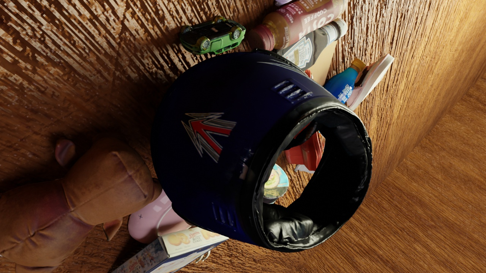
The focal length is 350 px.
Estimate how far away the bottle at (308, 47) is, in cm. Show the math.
Edge pixels: (285, 58), (347, 24)
Actual span ~ 12.5 cm
Apparent span = sqrt((347 - 285)**2 + (58 - 24)**2) = 71 px
Distance from the camera = focal length * actual span / apparent span = 350 * 12.5 / 71 = 61.6 cm
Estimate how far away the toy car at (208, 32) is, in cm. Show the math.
Edge pixels: (182, 46), (244, 27)
Actual span ~ 8.4 cm
Apparent span = sqrt((244 - 182)**2 + (46 - 27)**2) = 65 px
Distance from the camera = focal length * actual span / apparent span = 350 * 8.4 / 65 = 45.2 cm
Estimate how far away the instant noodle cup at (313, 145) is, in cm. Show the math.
Edge pixels: (311, 72), (288, 163)
Actual span ~ 18.6 cm
Apparent span = sqrt((311 - 288)**2 + (163 - 72)**2) = 94 px
Distance from the camera = focal length * actual span / apparent span = 350 * 18.6 / 94 = 69.3 cm
